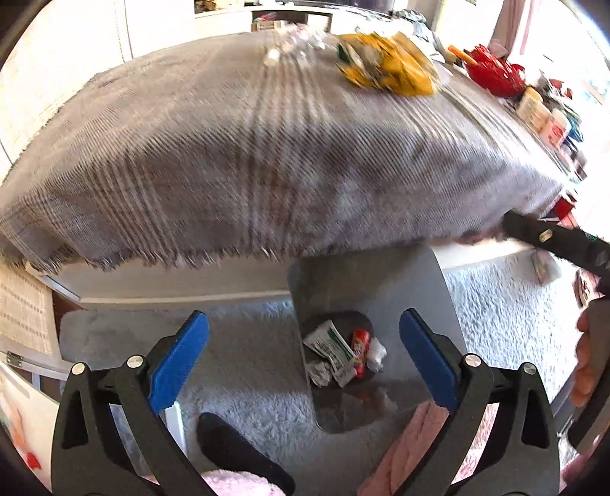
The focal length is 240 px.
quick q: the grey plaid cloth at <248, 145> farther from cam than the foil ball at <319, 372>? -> No.
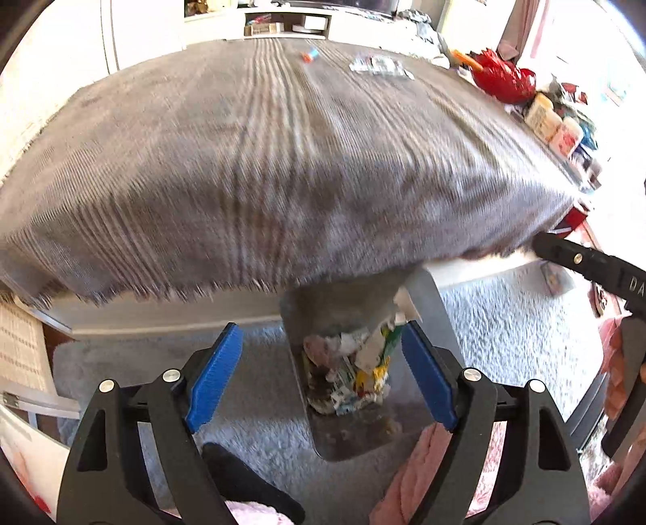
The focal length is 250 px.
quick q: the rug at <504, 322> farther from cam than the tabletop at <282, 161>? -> Yes.
